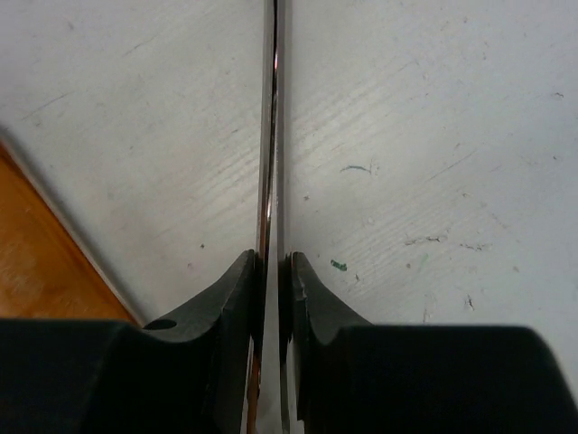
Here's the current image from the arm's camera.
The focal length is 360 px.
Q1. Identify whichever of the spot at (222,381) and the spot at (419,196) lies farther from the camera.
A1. the spot at (419,196)

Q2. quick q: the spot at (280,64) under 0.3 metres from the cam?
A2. yes

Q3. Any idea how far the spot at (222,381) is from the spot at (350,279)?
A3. 0.106 metres

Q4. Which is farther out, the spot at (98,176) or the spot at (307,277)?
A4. the spot at (98,176)

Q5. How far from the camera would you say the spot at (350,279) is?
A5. 0.166 metres

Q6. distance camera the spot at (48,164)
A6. 0.167 metres

